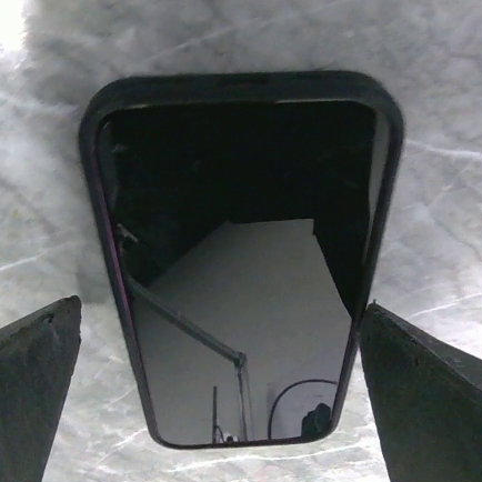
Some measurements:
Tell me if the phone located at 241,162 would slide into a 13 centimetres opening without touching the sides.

Yes.

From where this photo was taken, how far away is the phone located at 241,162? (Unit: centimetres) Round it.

I'd estimate 12 centimetres.

